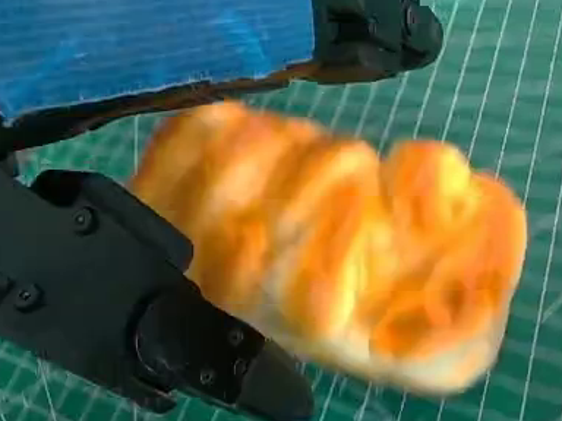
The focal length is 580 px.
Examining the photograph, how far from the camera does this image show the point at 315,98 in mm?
207

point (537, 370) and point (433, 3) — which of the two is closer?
point (537, 370)

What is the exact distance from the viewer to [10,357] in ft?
0.619

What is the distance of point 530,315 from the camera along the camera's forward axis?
0.152 metres

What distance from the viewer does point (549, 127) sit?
17.7 centimetres

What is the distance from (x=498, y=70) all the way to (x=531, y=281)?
0.254ft

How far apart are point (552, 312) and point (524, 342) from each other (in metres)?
0.012

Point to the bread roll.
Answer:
[340,249]

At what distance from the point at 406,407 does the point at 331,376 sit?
2.1cm

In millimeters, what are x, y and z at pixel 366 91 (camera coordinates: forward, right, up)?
(202, 31, 43)

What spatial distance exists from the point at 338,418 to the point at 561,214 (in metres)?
0.086

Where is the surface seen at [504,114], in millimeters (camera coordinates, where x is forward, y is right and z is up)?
(183, 74, 32)

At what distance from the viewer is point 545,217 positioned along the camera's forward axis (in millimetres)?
164

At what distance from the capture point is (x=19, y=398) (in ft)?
0.595

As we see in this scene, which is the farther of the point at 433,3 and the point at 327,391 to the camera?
the point at 433,3

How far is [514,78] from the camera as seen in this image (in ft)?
0.620

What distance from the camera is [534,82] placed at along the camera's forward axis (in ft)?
0.611
